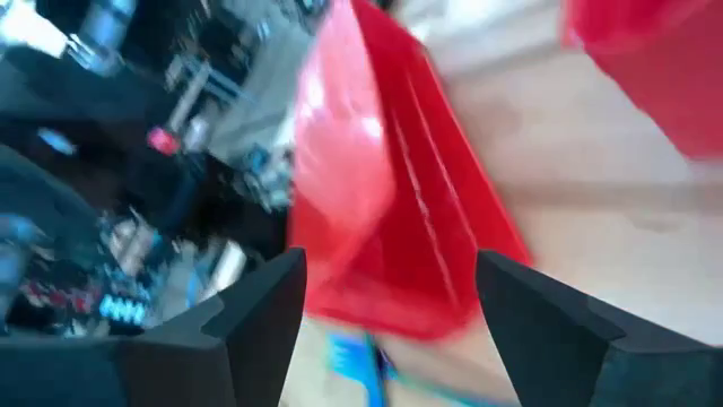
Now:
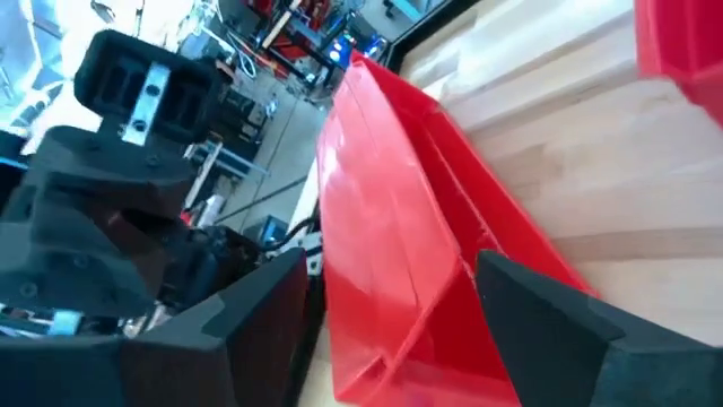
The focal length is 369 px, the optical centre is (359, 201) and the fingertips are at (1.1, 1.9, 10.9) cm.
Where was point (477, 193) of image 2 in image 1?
[442, 141]
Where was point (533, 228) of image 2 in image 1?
[484, 178]
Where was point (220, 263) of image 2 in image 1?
[200, 187]
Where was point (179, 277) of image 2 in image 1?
[153, 192]
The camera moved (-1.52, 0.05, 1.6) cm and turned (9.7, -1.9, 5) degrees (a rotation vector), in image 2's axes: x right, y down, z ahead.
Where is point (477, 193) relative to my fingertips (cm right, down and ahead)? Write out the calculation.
Same point in image 1: (442, 141)
Lens distortion: small
Without the rotation = (442, 141) rotated by (-9.7, 1.9, -5) degrees = (451, 196)
Shift in x = 451 - 477 = -26 px
Pixels from centre = 451 - 359 = 92 px
Depth = (focal length * move right - pixels from centre * move ahead) / shift = (369 * (-1.52) - 92 * 1.6) / (-26) = (-560.88 - 147.2) / (-26) = -708.08 / (-26) = 27.2 cm
Right of the camera = (x - centre x) * depth / focal length = (477 - 359) * 27.2 / 369 = 8.7 cm
Down from the camera = (y - centre y) * depth / focal length = (193 - 201) * 27.2 / 369 = -0.6 cm
Offset = (right, down, depth) - fingertips = (8.7, -0.6, 27.2) - (1.1, 1.9, 10.9) = (7.6, -2.5, 16.3) cm
Is that point where the fingertips would close? no
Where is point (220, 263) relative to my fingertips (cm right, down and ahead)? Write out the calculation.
Same point in image 1: (200, 187)
Lens distortion: small
Without the rotation = (200, 187) rotated by (-9.7, 1.9, -5) degrees = (215, 263)
Shift in x = 215 - 220 = -5 px, too small to triangulate
Depth by eye: about 32.3 cm
Right of the camera = (x - centre x) * depth / focal length = (220 - 359) * 32.3 / 369 = -12.2 cm
Down from the camera = (y - centre y) * depth / focal length = (263 - 201) * 32.3 / 369 = 5.4 cm
Offset = (right, down, depth) - fingertips = (-12.2, 5.4, 32.3) - (1.1, 1.9, 10.9) = (-13.3, 3.5, 21.4) cm
Is that point where the fingertips would close? no
